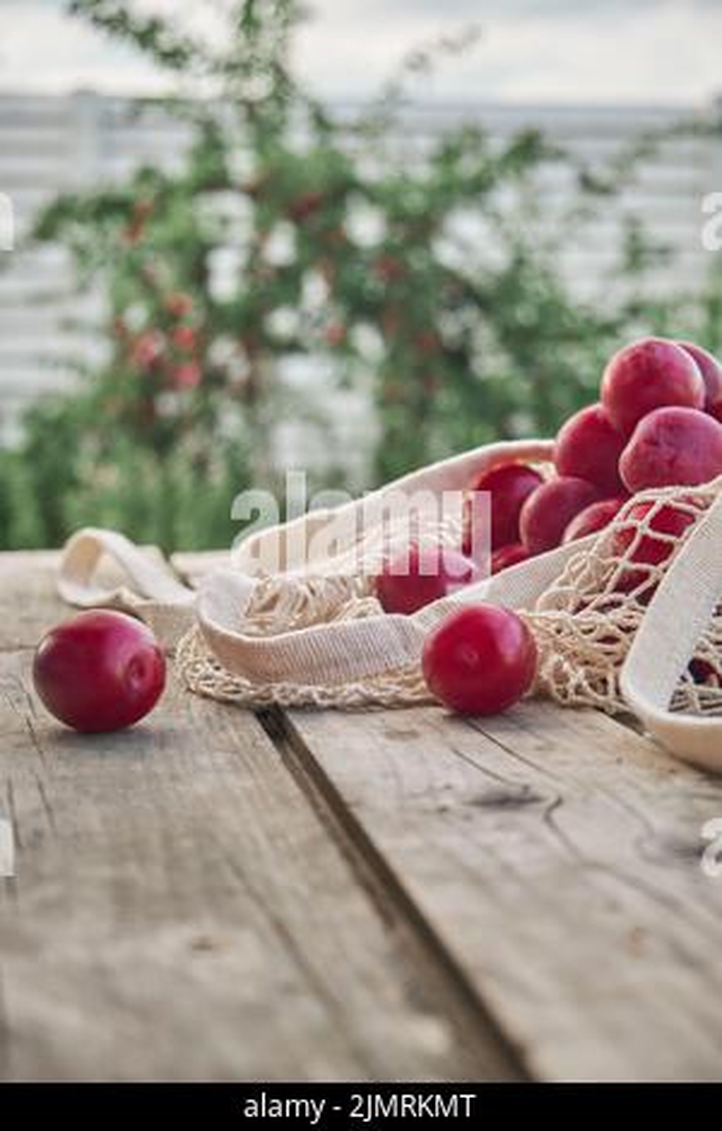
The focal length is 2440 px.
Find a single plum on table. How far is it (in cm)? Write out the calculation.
Position in the image: (99, 672)
Opposite edges: (34, 677), (164, 667)
Size in the image = √((164 − 34)² + (677 − 667)²) = 130 px
True size ≈ 4.4 cm
Depth = focal length × true size ÷ size in the image = 2440 × 4.4 ÷ 130 = 82.6 cm
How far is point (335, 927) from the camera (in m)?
0.640
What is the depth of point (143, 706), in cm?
82.8
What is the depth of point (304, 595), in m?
0.911
